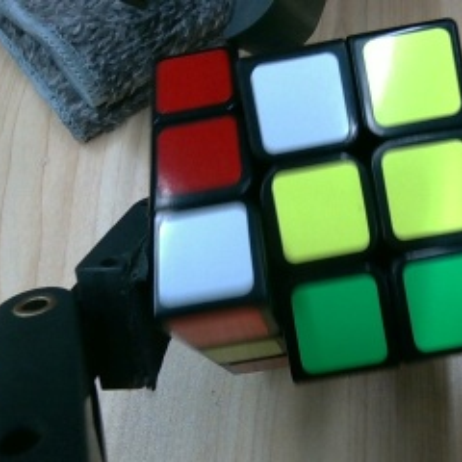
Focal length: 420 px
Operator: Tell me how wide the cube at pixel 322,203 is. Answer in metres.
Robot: 0.013 m
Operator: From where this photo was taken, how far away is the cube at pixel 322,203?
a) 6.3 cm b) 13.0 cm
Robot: a) 6.3 cm
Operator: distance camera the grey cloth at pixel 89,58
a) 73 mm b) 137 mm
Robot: b) 137 mm
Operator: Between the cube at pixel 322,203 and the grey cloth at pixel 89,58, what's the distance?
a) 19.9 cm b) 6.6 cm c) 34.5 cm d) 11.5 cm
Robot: d) 11.5 cm
